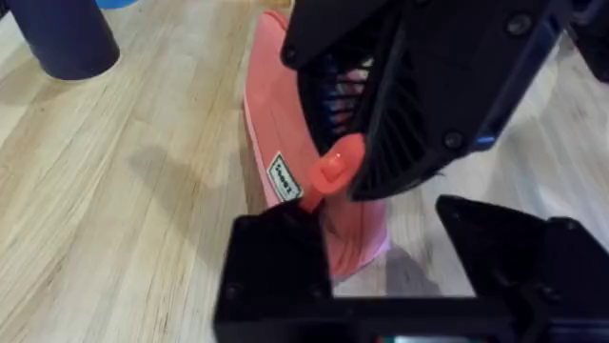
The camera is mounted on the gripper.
Based on this photo, what's the distance between point (x=408, y=132) and the bag located at (x=281, y=133) (centimeters)? -> Roughly 11 centimeters in a straight line.
What distance is there between the dark blue cylinder located at (x=62, y=38) and point (x=127, y=178) (centimeters)? -> Best guess: 15 centimeters.
Which sits closer to the camera, the dark blue cylinder located at (x=62, y=38) or the bag located at (x=281, y=133), in this frame? -> The bag sits closer.
Estimate how far from the lens point (x=592, y=88) is. Report lengths in centimeters. -> Close to 41 centimeters.
Who's farther from the camera here, point (x=127, y=178) or point (x=170, y=90)? -> That's point (x=170, y=90).
Could you estimate how far point (x=195, y=270) is from the camera (centimeters)? -> Close to 25 centimeters.
need distance point (x=592, y=88) to point (x=151, y=44)
Report lengths in centimeters. -> My estimate is 52 centimeters.
How distant is point (x=195, y=270) from point (x=153, y=46) (centimeters)? -> About 26 centimeters.
